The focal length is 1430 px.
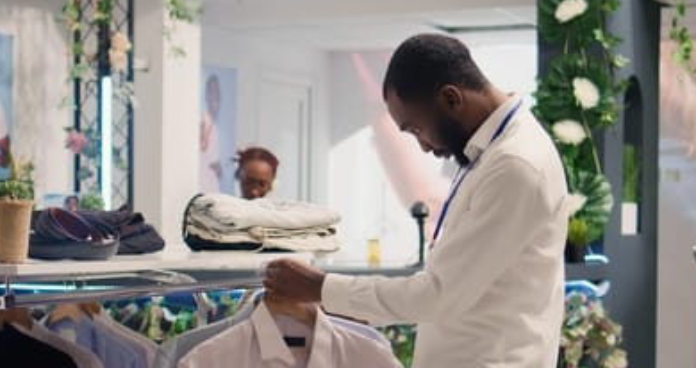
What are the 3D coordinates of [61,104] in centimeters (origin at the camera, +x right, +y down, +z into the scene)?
(-163, -45, 808)

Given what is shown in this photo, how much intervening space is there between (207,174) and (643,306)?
356 centimetres

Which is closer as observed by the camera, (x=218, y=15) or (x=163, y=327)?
(x=163, y=327)

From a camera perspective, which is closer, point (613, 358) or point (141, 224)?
point (141, 224)

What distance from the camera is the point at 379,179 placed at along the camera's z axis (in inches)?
477

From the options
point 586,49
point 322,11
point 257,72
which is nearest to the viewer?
point 586,49

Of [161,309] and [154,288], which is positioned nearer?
[154,288]

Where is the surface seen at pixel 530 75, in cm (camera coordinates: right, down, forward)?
(147, -87, 1165)

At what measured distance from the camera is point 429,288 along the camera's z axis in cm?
299

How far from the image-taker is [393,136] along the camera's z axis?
12094 mm

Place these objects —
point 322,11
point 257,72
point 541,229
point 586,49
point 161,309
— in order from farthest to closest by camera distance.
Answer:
1. point 257,72
2. point 322,11
3. point 586,49
4. point 161,309
5. point 541,229

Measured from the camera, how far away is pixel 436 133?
10.3ft

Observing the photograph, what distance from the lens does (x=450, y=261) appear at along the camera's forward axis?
2.99m

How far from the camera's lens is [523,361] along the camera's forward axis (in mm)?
3041

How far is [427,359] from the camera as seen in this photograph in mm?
3122

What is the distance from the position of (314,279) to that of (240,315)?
1.18 feet

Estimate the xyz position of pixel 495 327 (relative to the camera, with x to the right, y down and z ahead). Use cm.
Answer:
(31, 30, 303)

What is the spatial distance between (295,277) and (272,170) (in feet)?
13.8

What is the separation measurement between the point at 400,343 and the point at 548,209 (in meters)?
3.42

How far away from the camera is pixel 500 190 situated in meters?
2.99

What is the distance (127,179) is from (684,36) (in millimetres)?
3187

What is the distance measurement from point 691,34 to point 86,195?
175 inches

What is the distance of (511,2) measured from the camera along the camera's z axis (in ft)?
27.5
